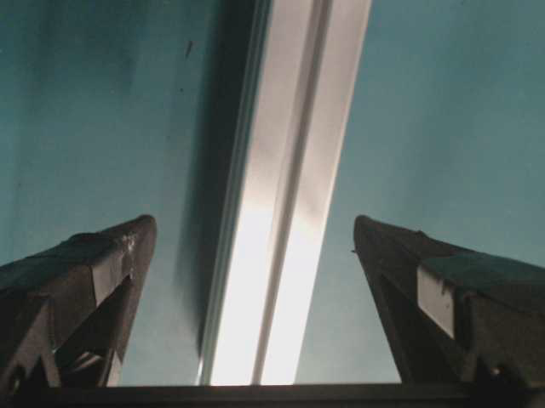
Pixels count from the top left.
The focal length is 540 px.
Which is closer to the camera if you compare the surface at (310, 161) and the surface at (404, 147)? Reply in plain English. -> the surface at (310, 161)
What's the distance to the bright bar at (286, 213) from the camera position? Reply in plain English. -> Roughly 179mm from the viewpoint.
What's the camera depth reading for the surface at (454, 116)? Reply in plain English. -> Looks like 237mm.
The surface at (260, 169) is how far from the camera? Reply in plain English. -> Depth: 172mm.
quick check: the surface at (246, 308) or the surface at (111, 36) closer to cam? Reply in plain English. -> Closer: the surface at (246, 308)
